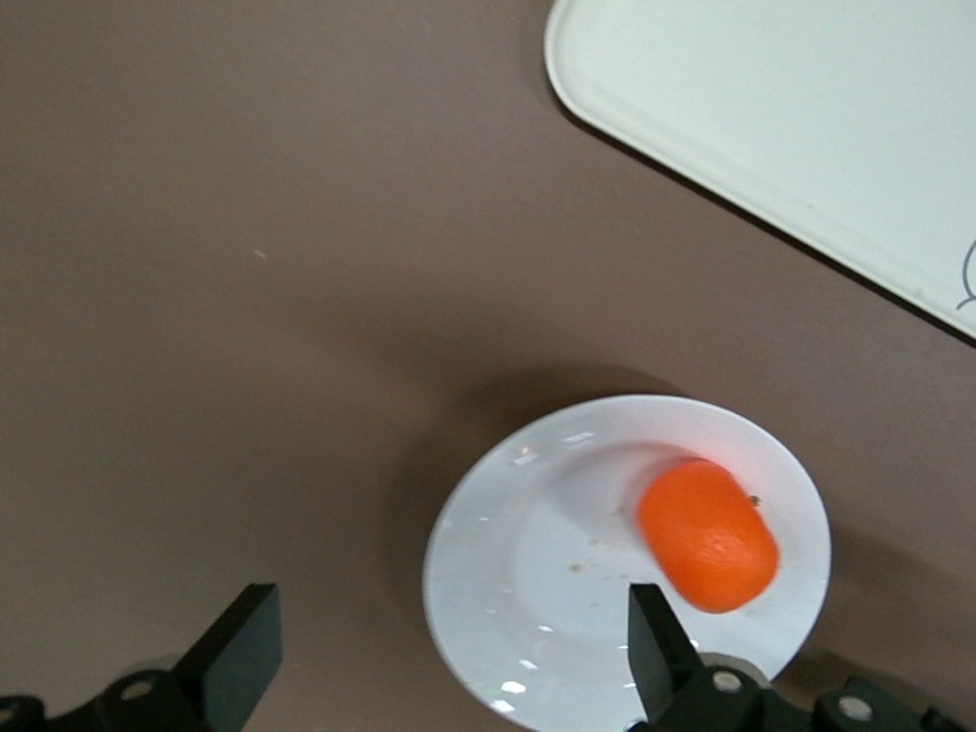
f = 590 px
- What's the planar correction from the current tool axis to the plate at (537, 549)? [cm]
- Right by 3.5 centimetres, down by 5.3 centimetres.
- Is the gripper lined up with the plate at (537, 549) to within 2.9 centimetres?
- No.
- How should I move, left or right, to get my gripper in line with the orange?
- Right.
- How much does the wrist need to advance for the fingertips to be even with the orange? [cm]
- Approximately 11.6 centimetres.
